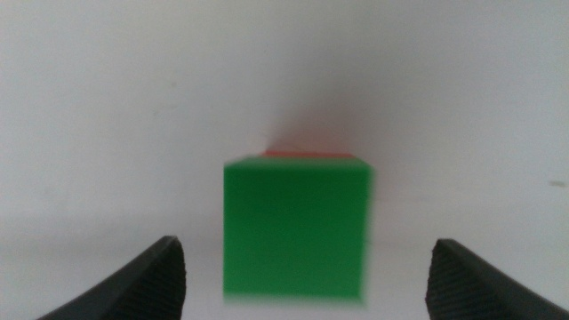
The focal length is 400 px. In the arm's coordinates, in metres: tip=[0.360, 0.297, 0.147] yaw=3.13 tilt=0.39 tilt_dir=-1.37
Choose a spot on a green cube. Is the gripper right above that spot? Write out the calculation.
Green cube: pixel (295, 228)
Going straight down, the gripper lands at: (305, 262)
Offset right in the picture ≈ -0.003 m
Offset up in the picture ≈ 0.012 m
Picture right, in the arm's axes = (cos(yaw), sin(yaw)) = (cos(3.13), sin(3.13)) = (-1.000, 0.012)
Picture up, in the arm's axes = (-sin(yaw), cos(yaw)) = (-0.012, -1.000)
Move = offset right × picture right + offset up × picture up = -0.003 × (-1.000, 0.012) + 0.012 × (-0.012, -1.000) = (0.003, -0.012) m
Target = tip + move = (0.360, 0.297) + (0.003, -0.012) = (0.363, 0.285) m
Length of the move = √(0.003² + (-0.012)²) = 0.012 m
Lined up (within 0.02 m)? 0.012 < 0.02, so yes
